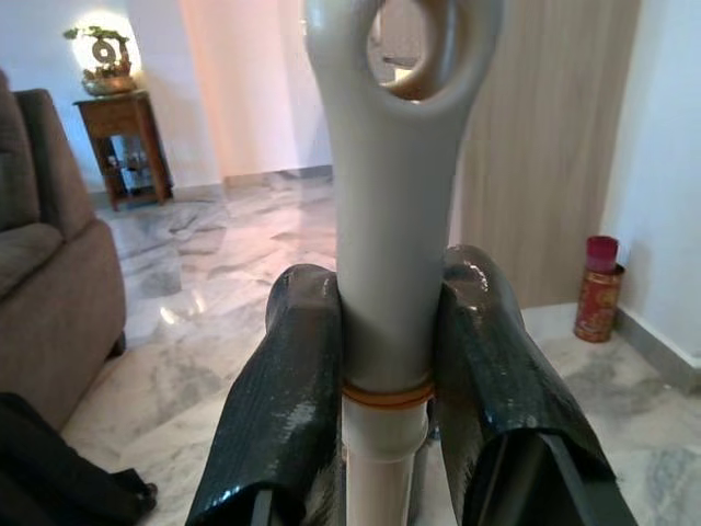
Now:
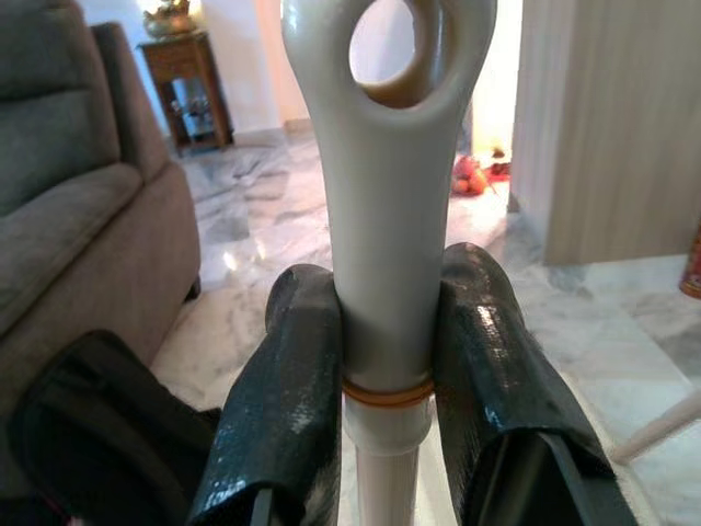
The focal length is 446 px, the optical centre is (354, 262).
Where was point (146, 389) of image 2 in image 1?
[50, 453]
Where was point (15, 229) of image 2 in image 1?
out of view
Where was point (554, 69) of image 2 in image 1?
hidden
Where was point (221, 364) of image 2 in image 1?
[141, 423]
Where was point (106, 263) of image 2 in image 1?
[16, 323]
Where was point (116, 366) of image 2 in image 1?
[17, 430]
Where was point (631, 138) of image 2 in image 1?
[523, 200]
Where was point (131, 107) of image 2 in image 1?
[55, 169]
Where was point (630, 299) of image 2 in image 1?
hidden
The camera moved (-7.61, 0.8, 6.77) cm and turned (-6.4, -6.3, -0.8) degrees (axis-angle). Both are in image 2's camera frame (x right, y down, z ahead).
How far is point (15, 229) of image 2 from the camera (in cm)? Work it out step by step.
Same point in image 1: out of view, so can't triangulate
Depth: about 82.5 cm
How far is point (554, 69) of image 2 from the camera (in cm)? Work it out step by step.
Same point in image 1: hidden, so can't triangulate
Depth: about 110.4 cm
